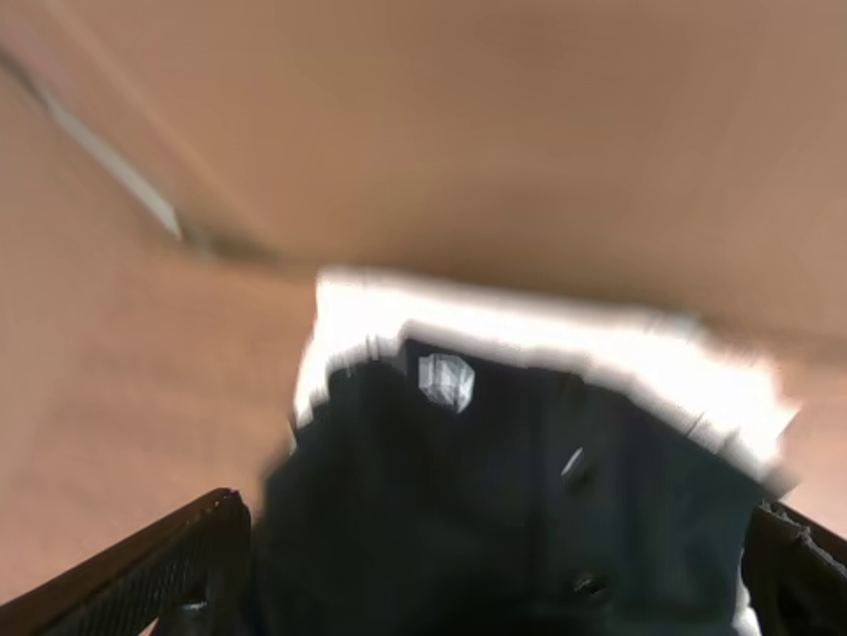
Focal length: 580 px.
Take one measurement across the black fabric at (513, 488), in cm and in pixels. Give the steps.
True size ≈ 22.2 cm
Opposite edges: (267, 488), (761, 488)
Size in pixels = 761 - 267 = 494 px
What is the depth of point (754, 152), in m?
0.24
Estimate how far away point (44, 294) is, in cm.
38.9
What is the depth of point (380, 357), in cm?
30.2
